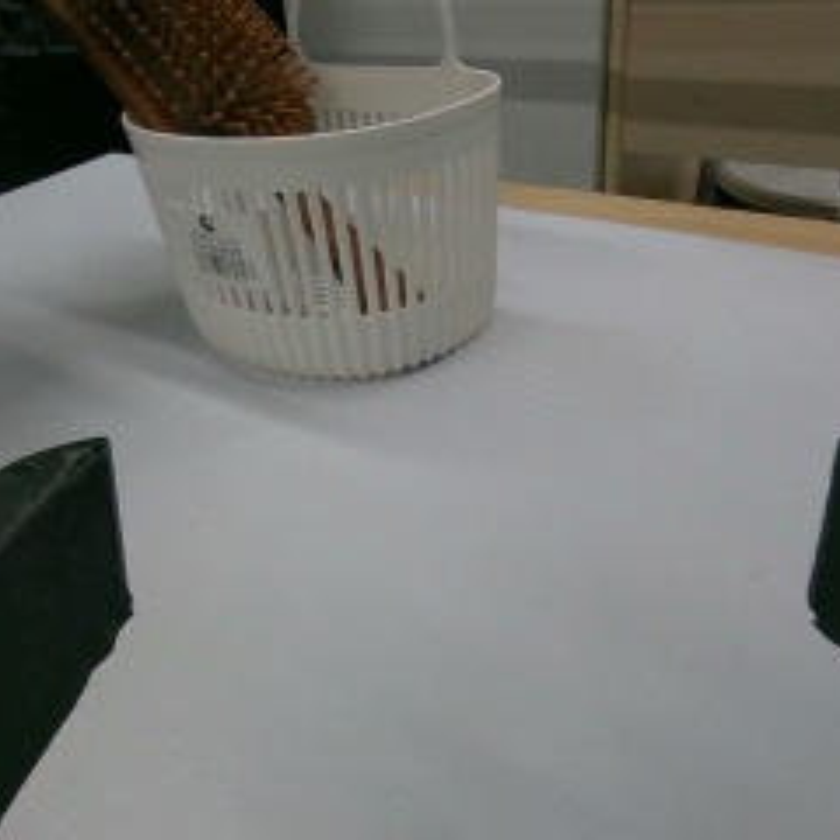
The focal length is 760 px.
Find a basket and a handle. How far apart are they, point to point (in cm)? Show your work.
Basket: pixel (330, 225), depth ≈ 27.4 cm
Handle: pixel (446, 47), depth ≈ 30.9 cm
Gap across the image ≈ 9.3 cm
Depth gap = 30.9 − 27.4 = 3.5 cm
Distance = √(gap across the image² + depth gap²) = √(9.3² + 3.5²) = 9.9 cm
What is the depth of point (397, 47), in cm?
158.7
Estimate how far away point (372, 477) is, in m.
0.265
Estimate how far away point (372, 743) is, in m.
0.182
